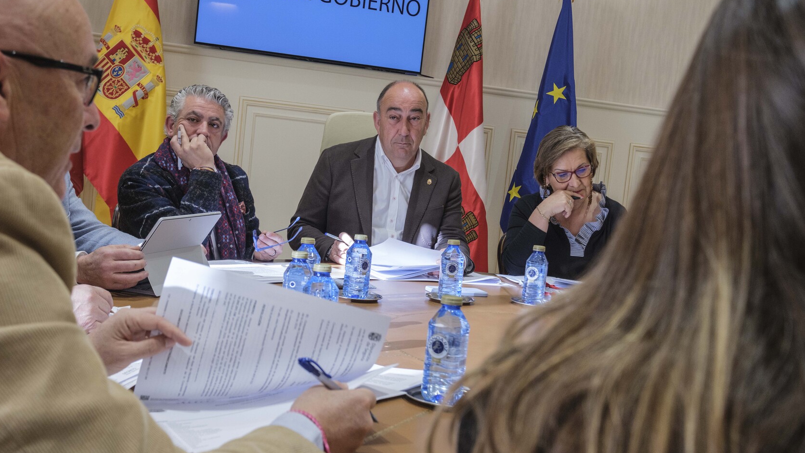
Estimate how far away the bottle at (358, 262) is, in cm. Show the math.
Edge pixels: (361, 234), (354, 298)
Real span ≈ 16.4 cm
Span in the image = √((361 - 354)² + (298 - 234)²) = 64 px
Focal length ≈ 870 px
Depth = focal length × real span / span in the image = 870 × 16.4 / 64 = 222.9 cm
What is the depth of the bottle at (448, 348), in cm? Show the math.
Edge pixels: (452, 294), (439, 403)
Real span ≈ 16.4 cm
Span in the image = √((452 - 439)² + (403 - 294)²) = 110 px
Depth = focal length × real span / span in the image = 870 × 16.4 / 110 = 129.7 cm
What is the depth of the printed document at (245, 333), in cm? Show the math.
Edge pixels: (143, 360), (375, 360)
Real span ≈ 30.4 cm
Span in the image = 375 - 143 = 232 px
Depth = focal length × real span / span in the image = 870 × 30.4 / 232 = 114.0 cm
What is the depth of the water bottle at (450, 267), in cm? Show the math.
Edge pixels: (448, 239), (442, 303)
Real span ≈ 17.2 cm
Span in the image = √((448 - 442)² + (303 - 239)²) = 64 px
Depth = focal length × real span / span in the image = 870 × 17.2 / 64 = 233.8 cm
